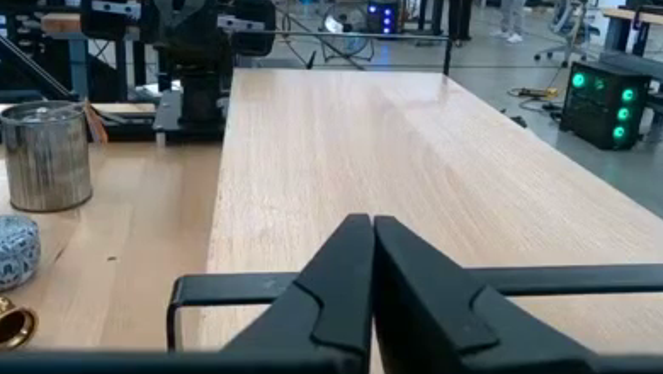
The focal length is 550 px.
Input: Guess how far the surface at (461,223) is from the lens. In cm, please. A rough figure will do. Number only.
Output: 23
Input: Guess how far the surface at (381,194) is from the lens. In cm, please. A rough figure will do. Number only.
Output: 26
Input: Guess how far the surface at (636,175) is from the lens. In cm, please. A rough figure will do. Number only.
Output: 310
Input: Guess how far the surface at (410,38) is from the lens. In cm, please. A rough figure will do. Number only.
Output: 522
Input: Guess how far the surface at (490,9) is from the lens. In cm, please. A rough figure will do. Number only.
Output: 559
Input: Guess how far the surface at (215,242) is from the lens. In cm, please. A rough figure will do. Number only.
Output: 21
